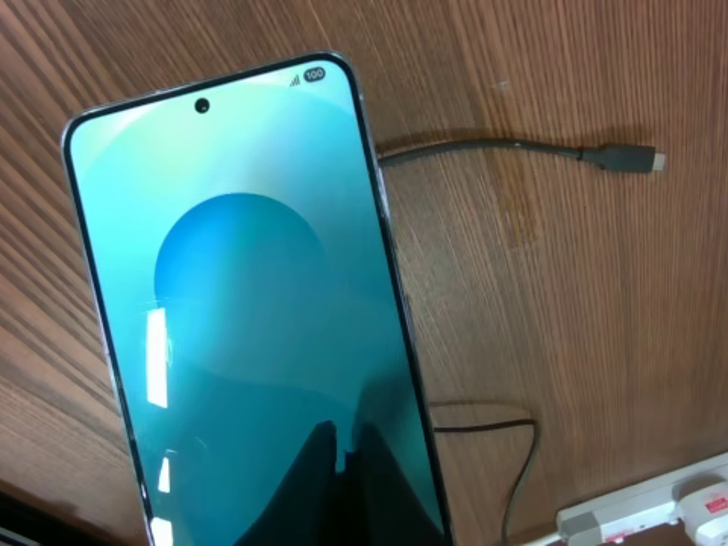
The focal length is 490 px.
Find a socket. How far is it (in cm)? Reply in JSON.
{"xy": [630, 510], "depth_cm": 44.5}
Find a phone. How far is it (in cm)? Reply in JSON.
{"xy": [222, 172], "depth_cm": 7.9}
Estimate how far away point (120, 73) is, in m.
0.17
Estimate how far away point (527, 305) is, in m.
0.28
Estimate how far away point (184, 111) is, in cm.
7.8
